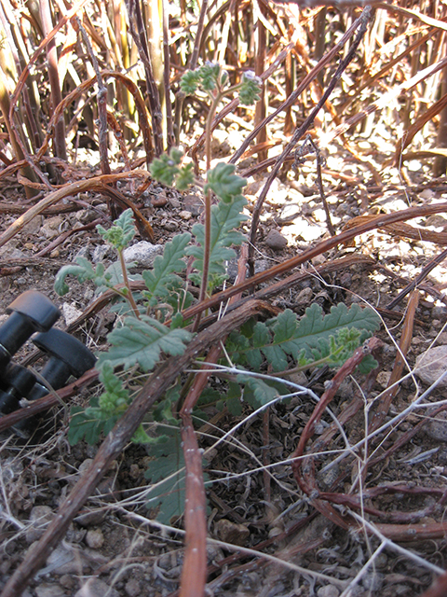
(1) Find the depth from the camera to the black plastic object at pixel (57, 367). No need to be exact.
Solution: 0.42 m
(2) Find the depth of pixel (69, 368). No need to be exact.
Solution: 0.42 m
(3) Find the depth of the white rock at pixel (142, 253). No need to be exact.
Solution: 0.53 m
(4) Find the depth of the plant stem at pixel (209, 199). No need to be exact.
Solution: 0.36 m
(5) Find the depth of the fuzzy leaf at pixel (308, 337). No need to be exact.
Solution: 0.43 m
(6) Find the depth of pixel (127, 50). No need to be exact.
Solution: 0.69 m
